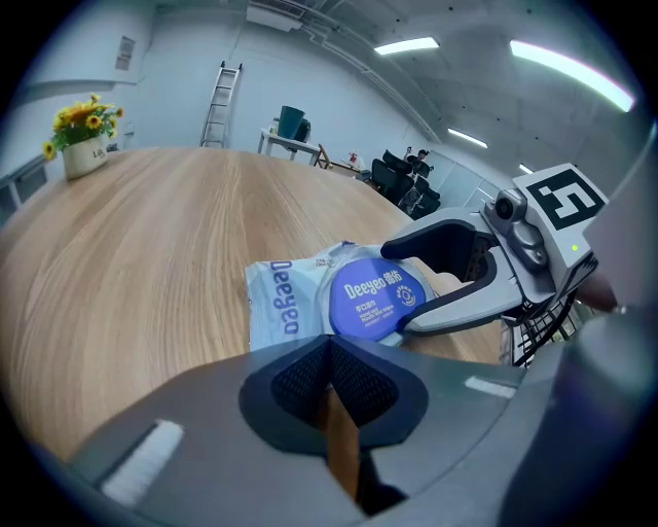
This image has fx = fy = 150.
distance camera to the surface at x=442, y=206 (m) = 4.350
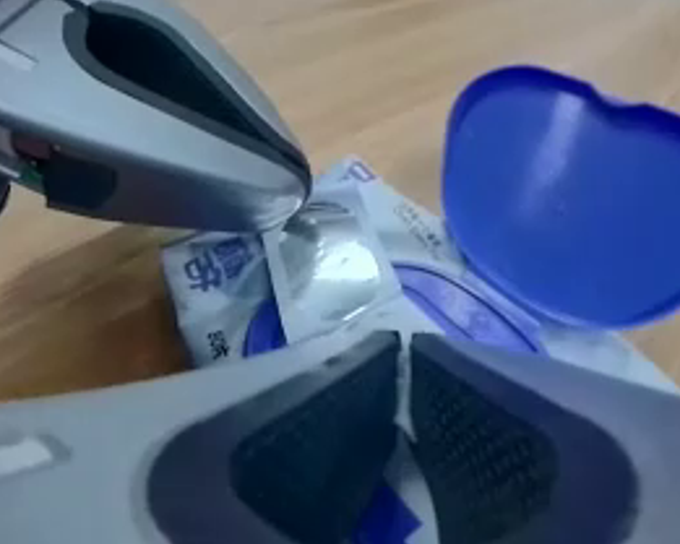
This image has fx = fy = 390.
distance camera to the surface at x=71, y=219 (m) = 0.207
